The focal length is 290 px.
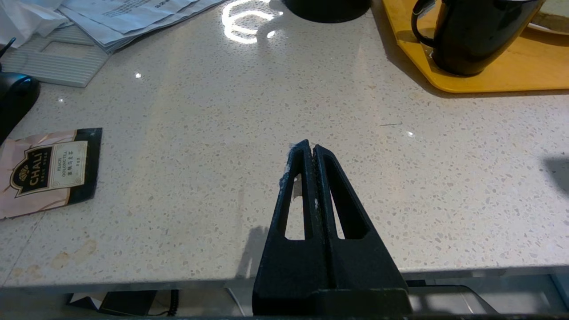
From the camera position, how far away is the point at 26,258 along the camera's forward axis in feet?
0.782

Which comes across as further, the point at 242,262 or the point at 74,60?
the point at 74,60

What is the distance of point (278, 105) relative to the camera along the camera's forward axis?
0.323m

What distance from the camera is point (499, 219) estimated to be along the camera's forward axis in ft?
0.809

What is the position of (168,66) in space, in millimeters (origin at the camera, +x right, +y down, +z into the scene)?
(-147, -123, 365)

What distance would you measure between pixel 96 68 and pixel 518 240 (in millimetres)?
487

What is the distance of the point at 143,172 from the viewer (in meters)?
0.281

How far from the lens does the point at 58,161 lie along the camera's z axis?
28.4 centimetres

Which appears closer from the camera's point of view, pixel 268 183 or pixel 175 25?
pixel 268 183

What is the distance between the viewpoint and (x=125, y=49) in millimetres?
387

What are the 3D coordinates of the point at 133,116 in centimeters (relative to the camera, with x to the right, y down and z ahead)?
(-16.8, -5.2, 32.0)

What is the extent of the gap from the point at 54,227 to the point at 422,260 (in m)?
0.317

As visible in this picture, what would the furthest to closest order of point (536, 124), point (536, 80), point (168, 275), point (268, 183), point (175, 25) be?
point (175, 25), point (536, 80), point (536, 124), point (268, 183), point (168, 275)

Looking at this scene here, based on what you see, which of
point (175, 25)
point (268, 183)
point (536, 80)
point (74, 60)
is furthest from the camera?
point (175, 25)

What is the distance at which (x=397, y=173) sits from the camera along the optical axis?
0.272 metres

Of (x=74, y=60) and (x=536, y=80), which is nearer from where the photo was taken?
(x=536, y=80)

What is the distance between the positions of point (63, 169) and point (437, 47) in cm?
42.5

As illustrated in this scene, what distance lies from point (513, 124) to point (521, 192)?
0.275ft

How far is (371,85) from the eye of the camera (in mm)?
339

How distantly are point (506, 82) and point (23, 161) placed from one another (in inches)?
20.99

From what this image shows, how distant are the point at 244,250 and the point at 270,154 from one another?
9.7 cm

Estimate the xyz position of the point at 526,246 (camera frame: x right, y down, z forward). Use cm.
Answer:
(20.0, 6.9, 23.4)

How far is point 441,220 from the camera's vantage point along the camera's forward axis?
24.7 cm
